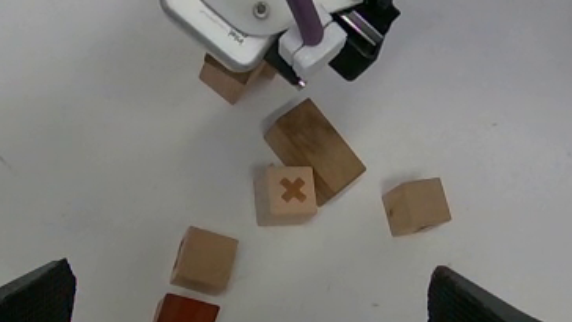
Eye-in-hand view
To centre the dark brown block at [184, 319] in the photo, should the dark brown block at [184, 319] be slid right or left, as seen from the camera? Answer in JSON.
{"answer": "right"}
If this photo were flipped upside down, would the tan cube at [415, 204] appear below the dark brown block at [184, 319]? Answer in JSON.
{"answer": "yes"}
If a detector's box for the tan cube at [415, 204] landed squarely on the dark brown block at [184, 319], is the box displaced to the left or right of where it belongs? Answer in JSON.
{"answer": "left"}
